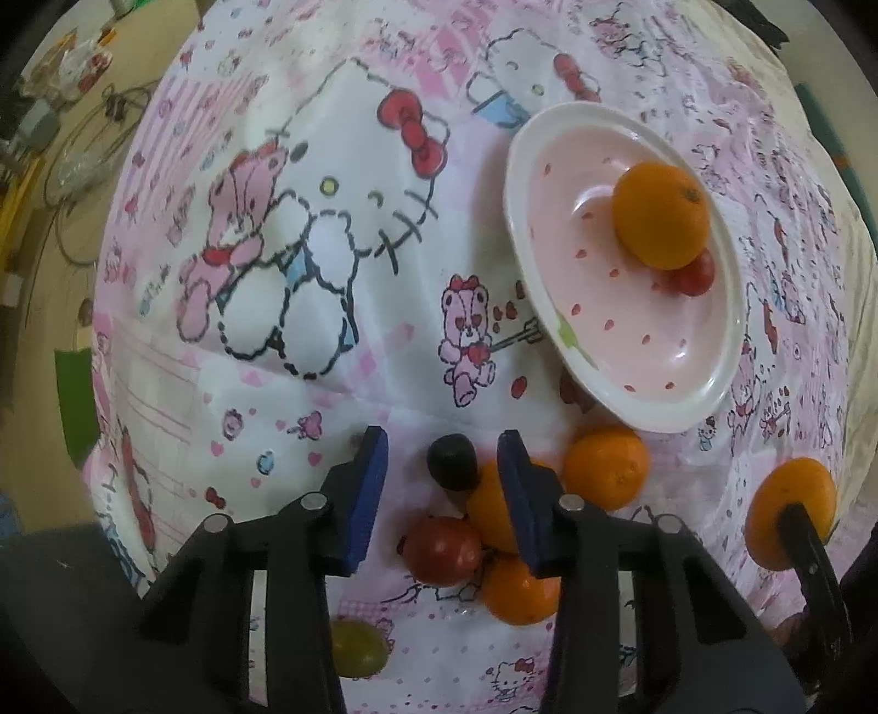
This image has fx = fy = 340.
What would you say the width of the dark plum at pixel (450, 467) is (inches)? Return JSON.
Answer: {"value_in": 0.8}
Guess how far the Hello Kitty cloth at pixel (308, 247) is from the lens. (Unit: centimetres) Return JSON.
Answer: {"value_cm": 10.9}
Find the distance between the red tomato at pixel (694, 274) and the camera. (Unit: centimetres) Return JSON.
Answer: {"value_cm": 16.3}
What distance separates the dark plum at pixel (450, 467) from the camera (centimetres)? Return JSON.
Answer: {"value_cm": 12.3}
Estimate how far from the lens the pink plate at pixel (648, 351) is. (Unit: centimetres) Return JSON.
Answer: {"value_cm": 17.3}
